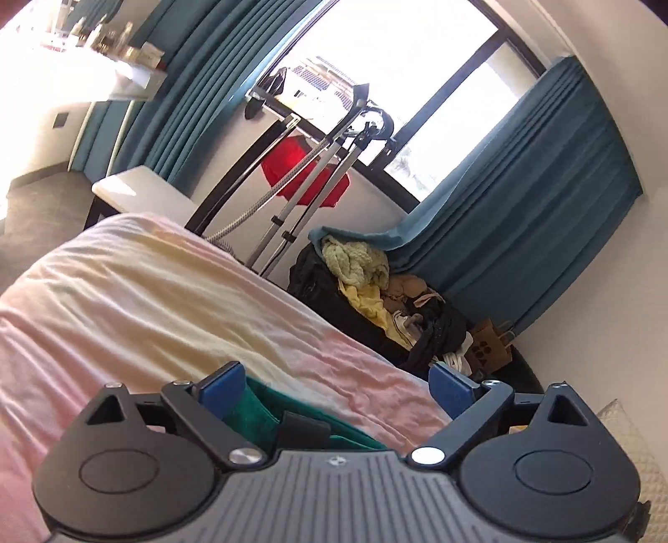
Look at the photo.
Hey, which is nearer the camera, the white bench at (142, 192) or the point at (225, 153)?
The white bench at (142, 192).
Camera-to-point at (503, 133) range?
1.36 m.
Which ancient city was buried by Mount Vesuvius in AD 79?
Pompeii
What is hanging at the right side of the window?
A blue curtain
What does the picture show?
A tilted view of a bedroom with a pastel bed, exercise equipment by a window, a pile of clothes, and a robot gripper in the foreground.
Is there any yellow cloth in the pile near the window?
Yes, there is yellow cloth in the pile.
